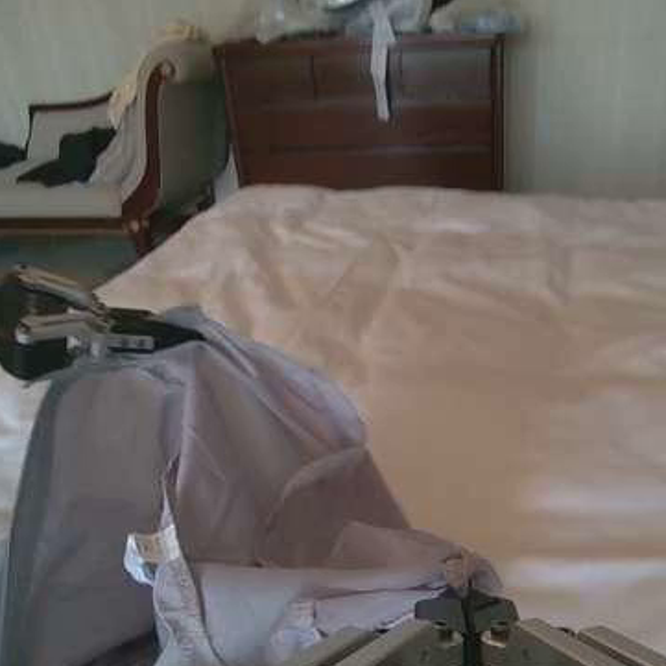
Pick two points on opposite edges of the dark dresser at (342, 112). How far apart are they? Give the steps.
Physical span ≈ 115.2 cm
Edge pixels: (227, 112), (502, 112)
Span in the image = 502 - 227 = 275 px
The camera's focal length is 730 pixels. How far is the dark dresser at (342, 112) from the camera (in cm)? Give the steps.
Distance from the camera = focal length · physical span / span in the image = 730 · 115.2 / 275 = 305.8 cm
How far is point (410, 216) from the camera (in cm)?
148.9
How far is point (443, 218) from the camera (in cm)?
147.4
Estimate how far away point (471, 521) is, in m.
0.64
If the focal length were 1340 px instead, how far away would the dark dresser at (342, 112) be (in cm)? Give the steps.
Distance from the camera = focal length · physical span / span in the image = 1340 · 115.2 / 275 = 561.3 cm
